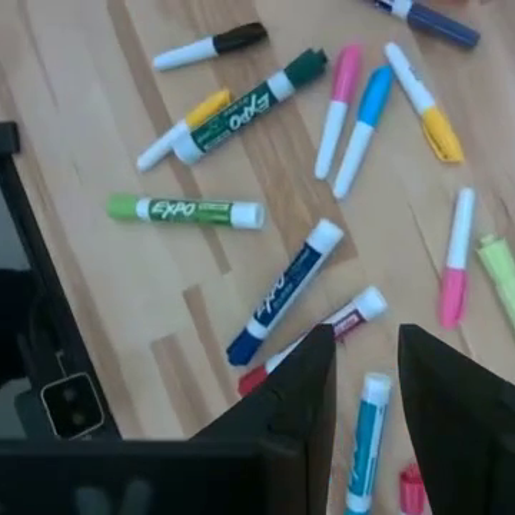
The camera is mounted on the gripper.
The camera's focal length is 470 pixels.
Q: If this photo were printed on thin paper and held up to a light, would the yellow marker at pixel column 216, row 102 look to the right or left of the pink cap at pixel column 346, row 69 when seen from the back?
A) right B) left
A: A)
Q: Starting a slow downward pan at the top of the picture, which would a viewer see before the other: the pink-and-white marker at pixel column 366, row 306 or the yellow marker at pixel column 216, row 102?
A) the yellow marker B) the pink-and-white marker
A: A)
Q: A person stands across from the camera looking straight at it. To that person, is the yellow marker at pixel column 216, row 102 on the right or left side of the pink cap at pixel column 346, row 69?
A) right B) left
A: A)
